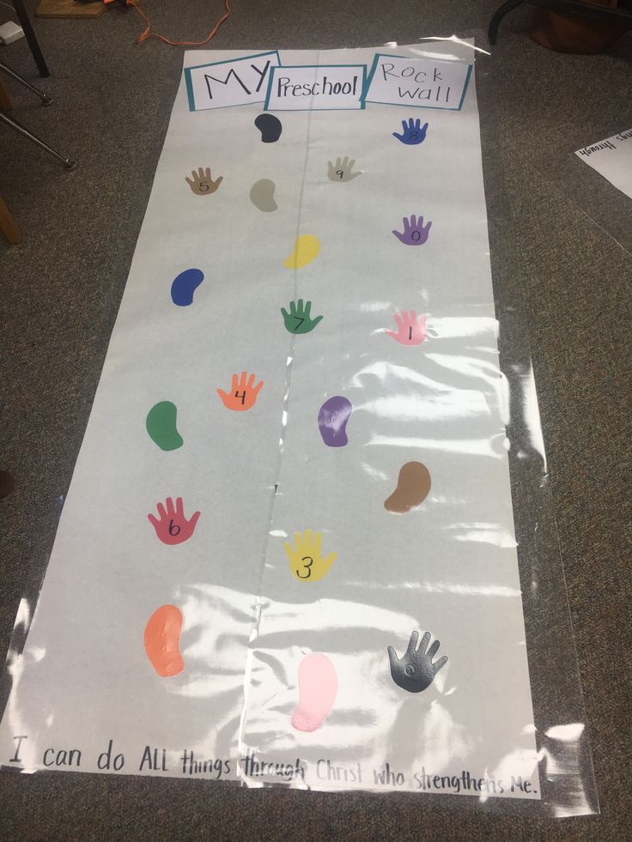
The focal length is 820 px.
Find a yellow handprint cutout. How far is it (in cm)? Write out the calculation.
Position in the image: (308, 557)
Edge pixels: (297, 532), (317, 580)
Size in the image = sqrt((317 - 297)^2 + (580 - 532)^2) = 52 px
Real size: about 10.2 cm
Distance from the camera = focal length * real size / size in the image = 820 * 10.2 / 52 = 160.8 cm
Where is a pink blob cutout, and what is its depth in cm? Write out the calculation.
Position in the image: (314, 692)
Edge pixels: (307, 730), (321, 655)
Size in the image = sqrt((321 - 307)^2 + (730 - 655)^2) = 76 px
Real size: about 14.2 cm
Distance from the camera = focal length * real size / size in the image = 820 * 14.2 / 76 = 153.2 cm
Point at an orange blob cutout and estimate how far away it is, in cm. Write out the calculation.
Position in the image: (165, 640)
Edge pixels: (163, 605), (165, 677)
Size in the image = sqrt((165 - 163)^2 + (677 - 605)^2) = 72 px
Real size: about 13.7 cm
Distance from the camera = focal length * real size / size in the image = 820 * 13.7 / 72 = 156.0 cm
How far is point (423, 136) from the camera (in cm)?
218.4
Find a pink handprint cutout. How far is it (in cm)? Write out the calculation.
Position in the image: (173, 522)
Edge pixels: (157, 506), (189, 537)
Size in the image = sqrt((189 - 157)^2 + (537 - 506)^2) = 45 px
Real size: about 9.0 cm
Distance from the camera = focal length * real size / size in the image = 820 * 9.0 / 45 = 164.0 cm
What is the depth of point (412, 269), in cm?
194.7
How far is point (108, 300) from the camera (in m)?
1.988
